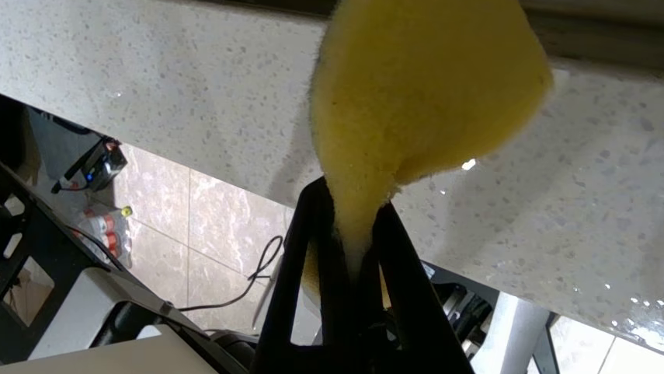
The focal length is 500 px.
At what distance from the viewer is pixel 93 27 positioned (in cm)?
33.8

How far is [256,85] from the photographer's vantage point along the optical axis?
0.904 ft

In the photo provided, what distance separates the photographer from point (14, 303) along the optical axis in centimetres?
49.9

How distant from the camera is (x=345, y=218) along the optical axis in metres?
0.099

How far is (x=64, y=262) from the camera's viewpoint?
47.9 centimetres

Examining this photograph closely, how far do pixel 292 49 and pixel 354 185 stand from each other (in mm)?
174

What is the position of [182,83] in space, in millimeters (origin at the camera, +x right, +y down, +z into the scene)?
(-92, -63, 305)

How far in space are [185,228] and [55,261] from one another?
124.6 centimetres

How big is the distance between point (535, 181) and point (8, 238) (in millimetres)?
521

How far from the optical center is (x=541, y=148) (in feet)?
0.685

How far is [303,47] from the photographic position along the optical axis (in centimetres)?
25.4

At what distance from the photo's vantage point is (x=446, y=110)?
4.25 inches

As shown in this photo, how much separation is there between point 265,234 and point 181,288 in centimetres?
49.3

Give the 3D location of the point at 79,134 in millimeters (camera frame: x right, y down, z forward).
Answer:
(-963, -198, 1862)

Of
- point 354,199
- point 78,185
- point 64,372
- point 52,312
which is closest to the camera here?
point 354,199

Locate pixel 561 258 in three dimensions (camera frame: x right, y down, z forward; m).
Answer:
(0.095, 0.030, 0.215)

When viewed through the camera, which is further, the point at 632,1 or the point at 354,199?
the point at 632,1

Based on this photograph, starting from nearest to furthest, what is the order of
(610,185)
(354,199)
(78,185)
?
(354,199)
(610,185)
(78,185)

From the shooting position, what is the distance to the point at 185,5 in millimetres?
288

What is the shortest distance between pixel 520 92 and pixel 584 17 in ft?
1.048

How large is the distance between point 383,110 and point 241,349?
48.7 centimetres

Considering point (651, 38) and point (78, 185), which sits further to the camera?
point (78, 185)

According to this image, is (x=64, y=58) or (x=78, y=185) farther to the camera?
(x=78, y=185)
